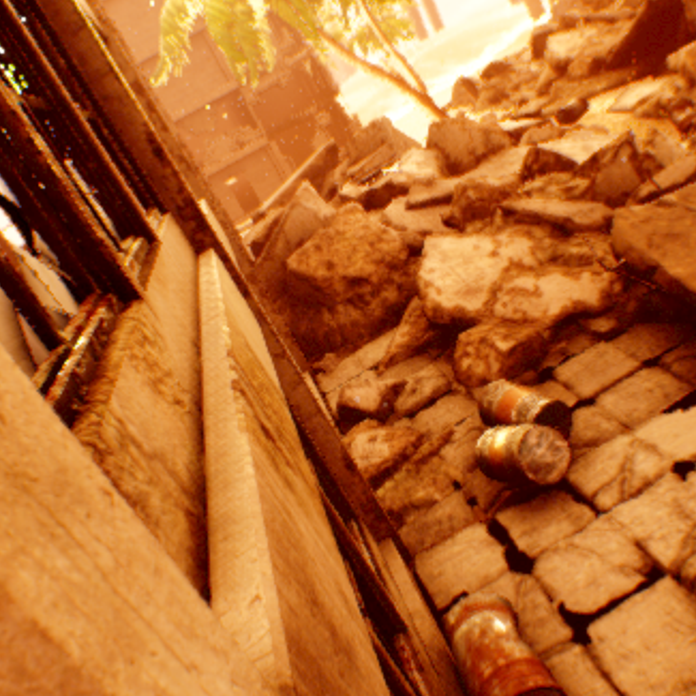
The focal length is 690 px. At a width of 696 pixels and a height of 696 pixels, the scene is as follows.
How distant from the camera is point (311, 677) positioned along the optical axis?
1.16 metres

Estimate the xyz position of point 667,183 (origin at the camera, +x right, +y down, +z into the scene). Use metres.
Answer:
(4.20, -2.16, 8.84)

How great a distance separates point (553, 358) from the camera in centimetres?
849

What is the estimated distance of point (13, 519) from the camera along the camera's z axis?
59 centimetres

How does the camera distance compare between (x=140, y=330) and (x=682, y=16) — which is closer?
(x=140, y=330)

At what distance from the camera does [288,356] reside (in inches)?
223

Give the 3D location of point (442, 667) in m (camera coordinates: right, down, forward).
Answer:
(0.67, 2.25, 4.80)

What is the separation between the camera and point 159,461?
1.49 m

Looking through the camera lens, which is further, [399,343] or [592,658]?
[399,343]

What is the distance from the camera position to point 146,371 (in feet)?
5.96

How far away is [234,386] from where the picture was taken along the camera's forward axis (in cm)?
231

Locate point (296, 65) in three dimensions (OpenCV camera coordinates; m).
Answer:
(-2.77, -15.57, 38.07)

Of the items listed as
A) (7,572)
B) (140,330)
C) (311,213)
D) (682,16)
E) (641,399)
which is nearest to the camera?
(7,572)

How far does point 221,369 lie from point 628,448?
4955mm

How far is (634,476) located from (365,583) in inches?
114

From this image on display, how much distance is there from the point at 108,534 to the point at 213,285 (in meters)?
3.31

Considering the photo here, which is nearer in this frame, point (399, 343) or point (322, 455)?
point (322, 455)

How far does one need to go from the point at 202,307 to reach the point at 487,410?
442 cm

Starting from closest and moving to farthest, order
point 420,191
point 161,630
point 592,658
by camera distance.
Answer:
point 161,630
point 592,658
point 420,191

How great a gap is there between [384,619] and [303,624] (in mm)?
3406

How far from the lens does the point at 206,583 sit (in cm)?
133

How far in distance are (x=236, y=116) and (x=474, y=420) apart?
138ft

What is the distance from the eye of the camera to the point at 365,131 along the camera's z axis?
1657cm
